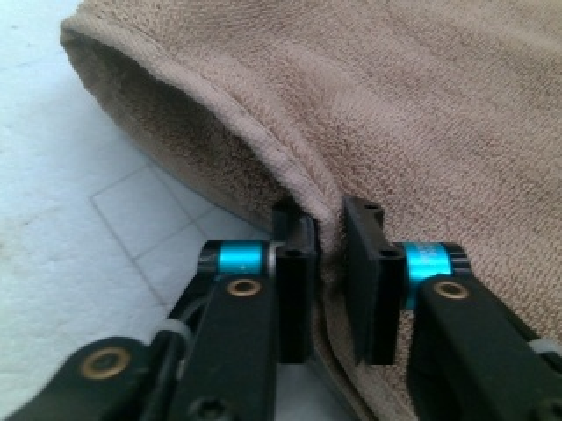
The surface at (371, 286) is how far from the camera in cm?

About 7.3 cm.

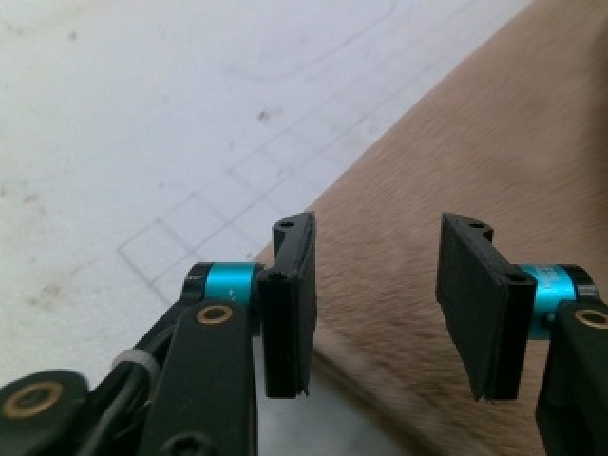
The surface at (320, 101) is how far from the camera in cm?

About 22.7 cm.

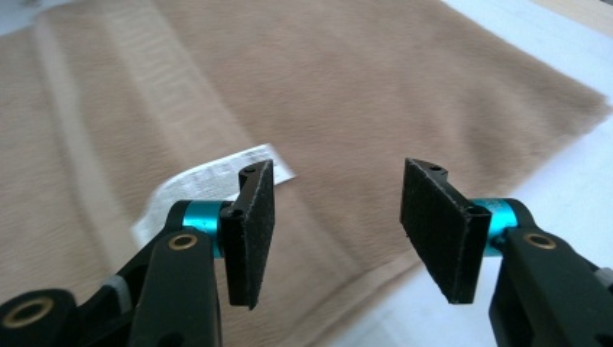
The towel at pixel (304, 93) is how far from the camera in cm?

About 21.6 cm.

